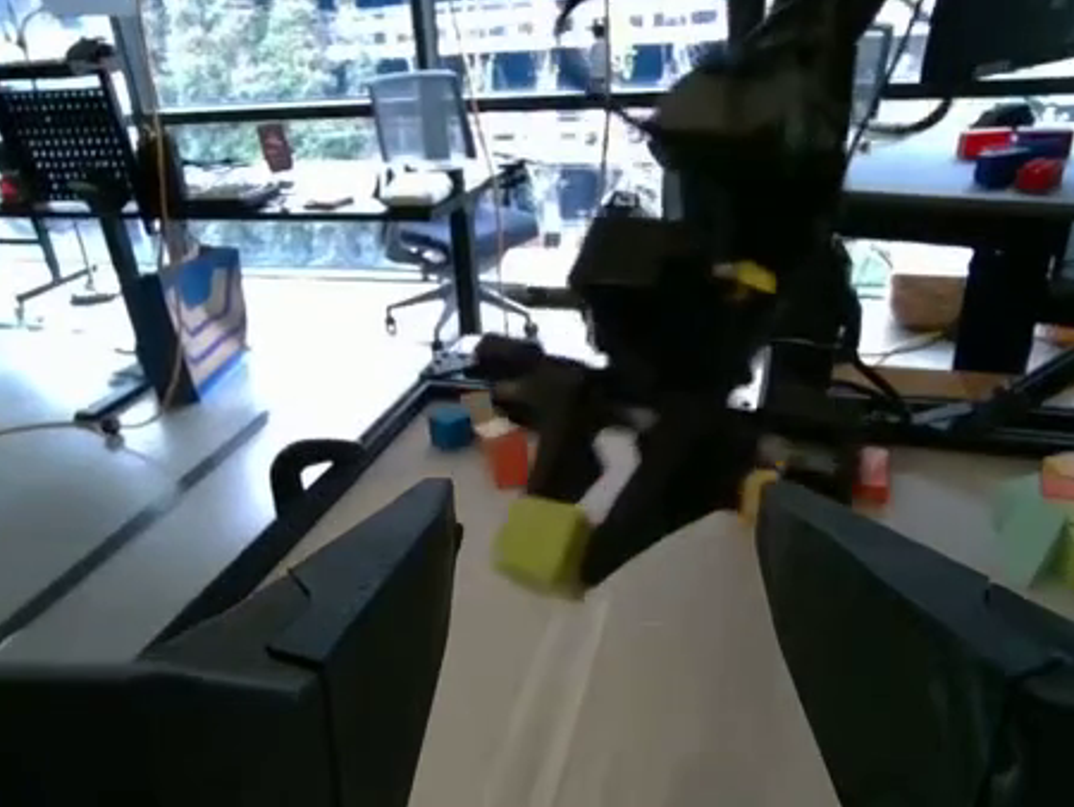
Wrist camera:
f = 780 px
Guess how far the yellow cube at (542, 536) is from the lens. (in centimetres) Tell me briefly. Around 30.1 cm.
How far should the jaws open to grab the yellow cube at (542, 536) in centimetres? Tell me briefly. Around 3.5 cm across.
